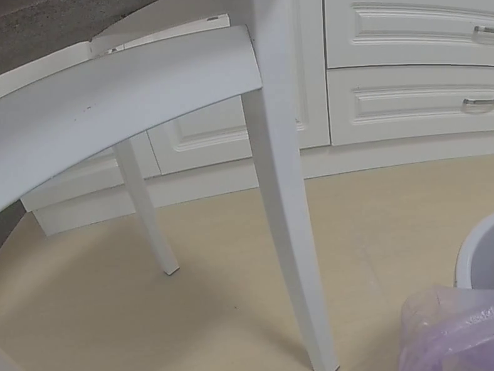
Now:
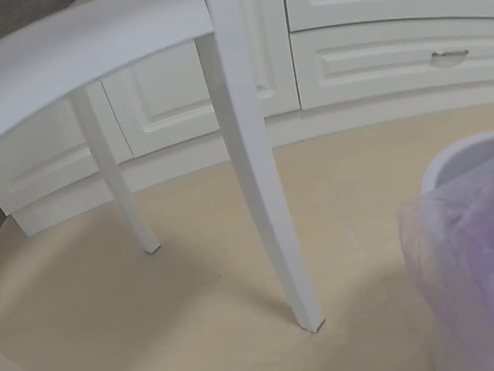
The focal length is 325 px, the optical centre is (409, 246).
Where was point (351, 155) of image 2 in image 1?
[377, 195]
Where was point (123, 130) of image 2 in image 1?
[154, 146]
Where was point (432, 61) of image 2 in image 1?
[463, 107]
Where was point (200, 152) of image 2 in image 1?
[229, 176]
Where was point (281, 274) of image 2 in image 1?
[303, 322]
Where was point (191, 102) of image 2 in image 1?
[226, 126]
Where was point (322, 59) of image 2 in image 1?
[357, 98]
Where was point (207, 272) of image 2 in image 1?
[224, 302]
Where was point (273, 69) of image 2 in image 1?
[307, 103]
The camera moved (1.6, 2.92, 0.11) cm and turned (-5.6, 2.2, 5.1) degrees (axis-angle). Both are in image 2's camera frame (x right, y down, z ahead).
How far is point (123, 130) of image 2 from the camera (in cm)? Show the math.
Match in image 1: (154, 146)
Lens distortion: too large to triangulate
Depth ≈ 52.4 cm
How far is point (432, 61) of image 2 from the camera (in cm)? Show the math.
Match in image 1: (463, 107)
Lens distortion: too large to triangulate
Depth ≈ 76.5 cm
